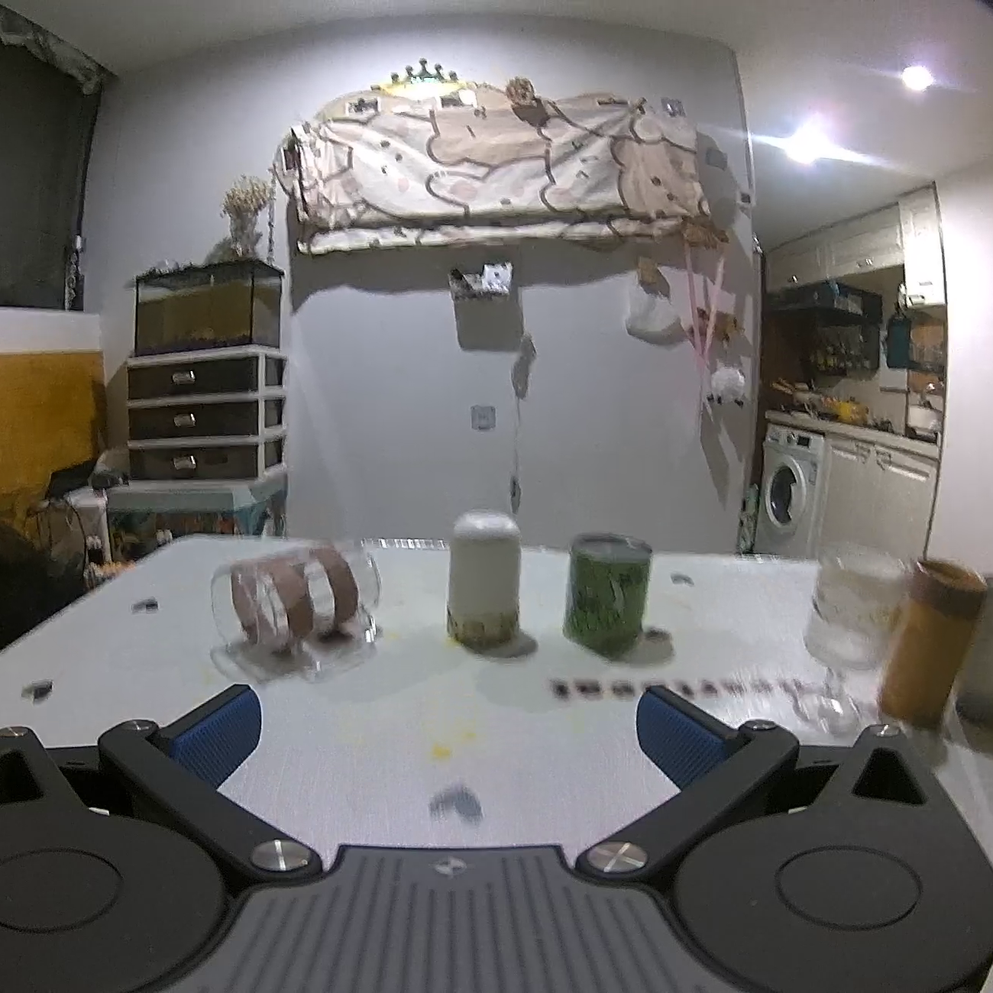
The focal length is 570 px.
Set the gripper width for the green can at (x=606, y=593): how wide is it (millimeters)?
70 mm
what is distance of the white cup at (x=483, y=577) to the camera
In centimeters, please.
47.1 cm
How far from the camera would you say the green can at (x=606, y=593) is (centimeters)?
45.4 cm
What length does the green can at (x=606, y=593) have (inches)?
4.2 in
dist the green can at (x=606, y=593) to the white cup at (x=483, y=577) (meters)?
0.102 m
